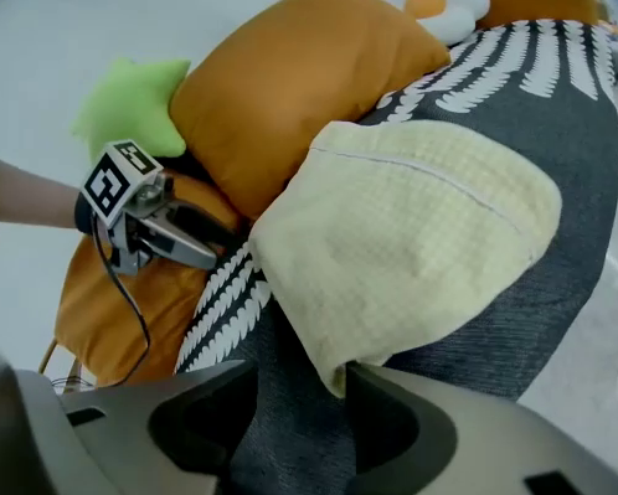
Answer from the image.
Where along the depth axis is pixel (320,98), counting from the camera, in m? Looks like 0.245 m.
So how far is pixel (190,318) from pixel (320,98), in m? About 0.414 m.
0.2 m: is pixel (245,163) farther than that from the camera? yes
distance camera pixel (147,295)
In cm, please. 24.6 cm or so.
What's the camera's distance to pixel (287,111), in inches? 9.9 in.
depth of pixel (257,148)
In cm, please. The camera is 27.5 cm from pixel (257,148).
